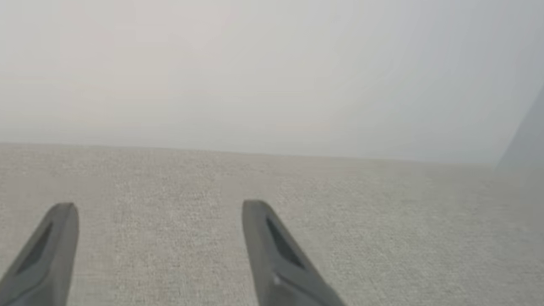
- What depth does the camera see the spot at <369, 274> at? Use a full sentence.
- The picture puts the spot at <369, 274> at a depth of 317 millimeters.
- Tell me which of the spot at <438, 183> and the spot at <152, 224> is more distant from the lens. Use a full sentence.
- Out of the spot at <438, 183> and the spot at <152, 224>, the one further from the camera is the spot at <438, 183>.
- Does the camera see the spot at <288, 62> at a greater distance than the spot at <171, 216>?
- Yes
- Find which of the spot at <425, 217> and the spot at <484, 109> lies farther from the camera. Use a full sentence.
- Seen from the camera, of the spot at <425, 217> and the spot at <484, 109> the further one is the spot at <484, 109>.
